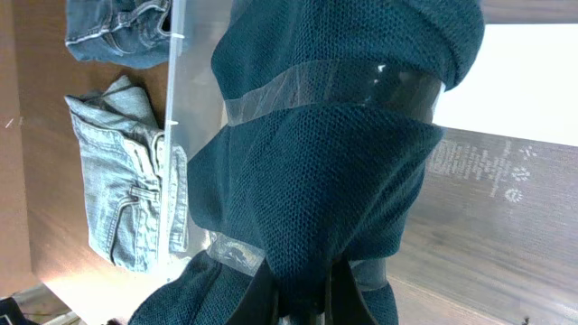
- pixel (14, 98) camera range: 24.7 inches
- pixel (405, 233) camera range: 9.6 inches
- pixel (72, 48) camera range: 15.8 inches
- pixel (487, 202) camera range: 8.4 inches
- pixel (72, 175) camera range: 21.5 inches
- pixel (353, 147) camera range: 3.2 inches
